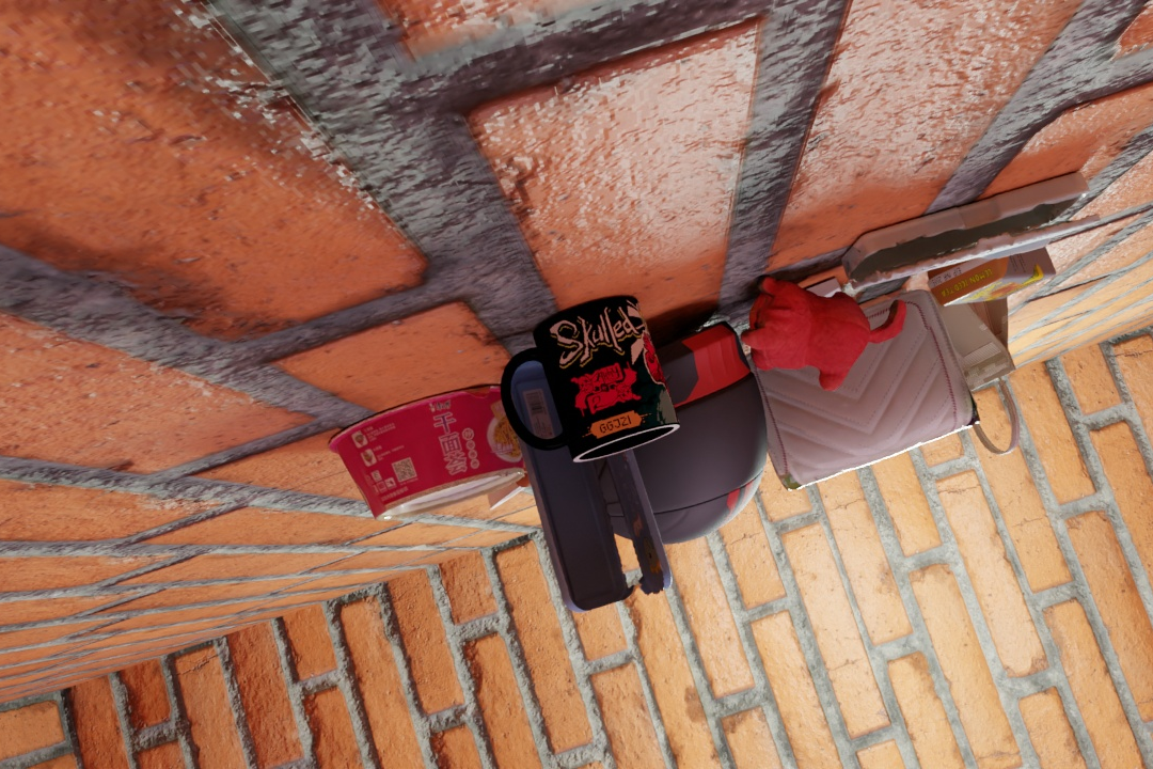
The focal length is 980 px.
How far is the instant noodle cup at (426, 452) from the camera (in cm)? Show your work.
Endpoints: (352, 478), (511, 428)
True size ~ 15.0 cm
Size in the image = sqrt((511 - 352)**2 + (478 - 428)**2) = 167 px
Distance = focal length * true size / size in the image = 980 * 15.0 / 167 = 88.0 cm
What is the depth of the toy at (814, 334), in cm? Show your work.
Endpoints: (751, 309), (897, 335)
True size ~ 12.1 cm
Size in the image = sqrt((897 - 751)**2 + (335 - 309)**2) = 148 px
Distance = focal length * true size / size in the image = 980 * 12.1 / 148 = 80.1 cm
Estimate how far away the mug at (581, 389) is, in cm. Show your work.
Endpoints: (505, 410), (659, 359)
True size ~ 11.8 cm
Size in the image = sqrt((659 - 505)**2 + (410 - 359)**2) = 162 px
Distance = focal length * true size / size in the image = 980 * 11.8 / 162 = 71.4 cm
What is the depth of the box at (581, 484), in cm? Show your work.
Endpoints: (529, 348), (602, 606)
True size ~ 21.1 cm
Size in the image = sqrt((602 - 529)**2 + (606 - 348)**2) = 268 px
Distance = focal length * true size / size in the image = 980 * 21.1 / 268 = 77.2 cm
